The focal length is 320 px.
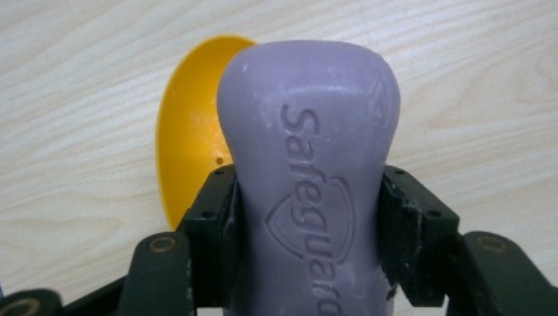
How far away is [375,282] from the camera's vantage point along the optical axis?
0.271 feet

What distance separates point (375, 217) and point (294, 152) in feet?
0.101

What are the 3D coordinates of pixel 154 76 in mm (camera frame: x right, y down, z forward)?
(-76, -50, 194)

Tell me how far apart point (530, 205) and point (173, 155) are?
219 mm

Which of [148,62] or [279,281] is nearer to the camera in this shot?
[279,281]

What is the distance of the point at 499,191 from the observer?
0.201 m

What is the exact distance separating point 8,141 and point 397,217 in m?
0.227

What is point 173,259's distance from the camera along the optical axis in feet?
0.208

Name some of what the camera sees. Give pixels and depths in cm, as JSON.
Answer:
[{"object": "yellow dish", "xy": [188, 142], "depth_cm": 15.0}, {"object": "purple soap", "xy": [307, 172], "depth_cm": 7.5}]

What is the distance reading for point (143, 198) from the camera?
19.6cm

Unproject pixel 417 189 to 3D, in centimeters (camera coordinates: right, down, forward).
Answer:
(3.6, 0.8, 8.2)

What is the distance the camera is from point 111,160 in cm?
19.5

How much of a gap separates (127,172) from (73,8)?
10.3cm

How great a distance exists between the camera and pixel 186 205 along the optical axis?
0.149 m

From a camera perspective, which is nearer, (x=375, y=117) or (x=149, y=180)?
(x=375, y=117)

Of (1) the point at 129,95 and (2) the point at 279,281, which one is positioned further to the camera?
(1) the point at 129,95

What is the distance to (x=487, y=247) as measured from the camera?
6.5cm

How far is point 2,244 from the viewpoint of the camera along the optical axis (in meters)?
0.194
